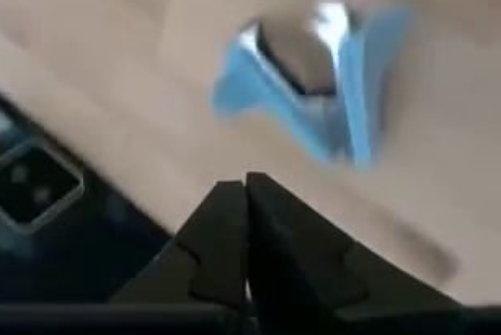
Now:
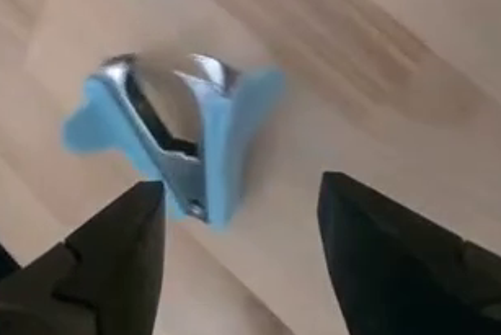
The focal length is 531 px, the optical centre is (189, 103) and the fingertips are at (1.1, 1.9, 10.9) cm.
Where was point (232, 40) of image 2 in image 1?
out of view
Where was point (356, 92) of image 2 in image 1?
[479, 10]
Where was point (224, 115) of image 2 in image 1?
[355, 55]
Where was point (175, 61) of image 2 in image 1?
[300, 17]
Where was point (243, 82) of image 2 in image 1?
[369, 21]
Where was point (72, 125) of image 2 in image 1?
[219, 90]
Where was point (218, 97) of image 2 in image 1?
[347, 39]
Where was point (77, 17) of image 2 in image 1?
out of view
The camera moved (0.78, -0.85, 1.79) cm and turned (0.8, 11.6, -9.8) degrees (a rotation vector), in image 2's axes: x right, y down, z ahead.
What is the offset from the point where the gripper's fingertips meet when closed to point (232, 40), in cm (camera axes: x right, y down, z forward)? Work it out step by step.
Match in image 1: out of view, so can't triangulate
Depth by eye ≈ 14.2 cm
Right of the camera = (x − centre x) × depth / focal length = (232 − 189) × 14.2 / 531 = 1.1 cm
Down from the camera = (y − centre y) × depth / focal length = (40 − 103) × 14.2 / 531 = -1.7 cm
From the fingertips = (right, down, depth) − fingertips = (1.1, -1.7, 14.2) − (1.1, 1.9, 10.9) = (0.0, -3.6, 3.3) cm
Between the fingers? no
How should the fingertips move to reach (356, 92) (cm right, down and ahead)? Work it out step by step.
Match in image 1: (479, 10)
Lens distortion: small
Without the rotation = (479, 10) rotated by (-0.8, -11.6, 9.8) degrees = (361, 63)
Parallax in y = 63 − 92 = -29 px
Pixels from centre = 63 − 103 = -40 px
Depth = (focal length × move down − pixels from centre × move ahead) / parallax = (531 × (-0.85) − (-40) × 1.79) / (-29) = (-451.35 − (-71.6)) / (-29) = -379.75 / (-29) = 13.1 cm
Right of the camera = (x − centre x) × depth / focal length = (356 − 189) × 13.1 / 531 = 4.1 cm
Down from the camera = (y − centre y) × depth / focal length = (92 − 103) × 13.1 / 531 = -0.3 cm
From the fingertips = (right, down, depth) − fingertips = (4.1, -0.3, 13.1) − (1.1, 1.9, 10.9) = (3.0, -2.2, 2.2) cm
Between the fingers? no
